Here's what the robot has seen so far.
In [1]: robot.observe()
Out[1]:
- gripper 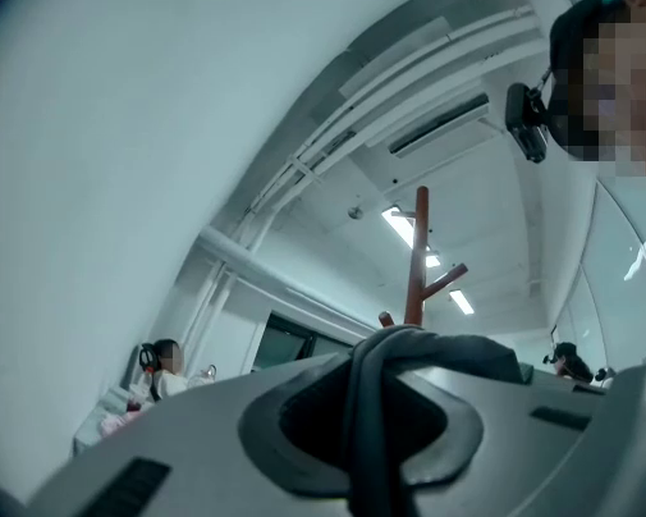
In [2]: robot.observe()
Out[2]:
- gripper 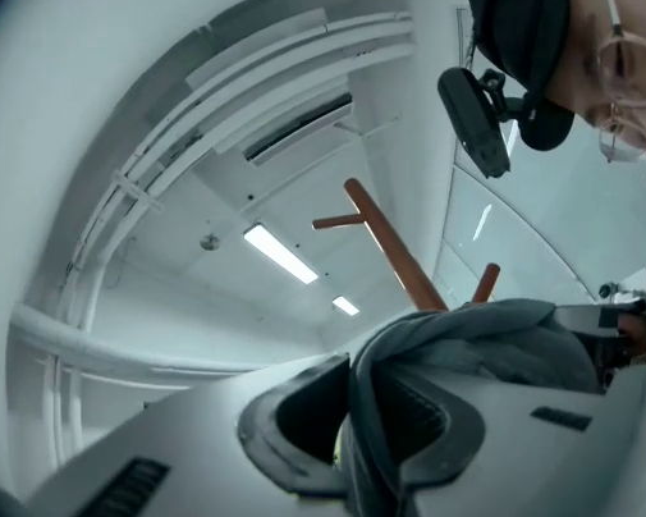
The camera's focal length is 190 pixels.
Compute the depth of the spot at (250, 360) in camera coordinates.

2.32 m

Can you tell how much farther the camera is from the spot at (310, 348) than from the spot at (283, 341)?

0.63 m

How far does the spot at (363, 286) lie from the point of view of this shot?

4.29 m

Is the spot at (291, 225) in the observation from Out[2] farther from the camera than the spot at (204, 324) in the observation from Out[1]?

Yes

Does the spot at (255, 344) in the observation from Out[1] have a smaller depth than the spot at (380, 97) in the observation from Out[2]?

No

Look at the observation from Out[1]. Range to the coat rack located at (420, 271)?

0.33 m

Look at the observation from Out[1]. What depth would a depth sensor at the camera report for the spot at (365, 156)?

1.82 m

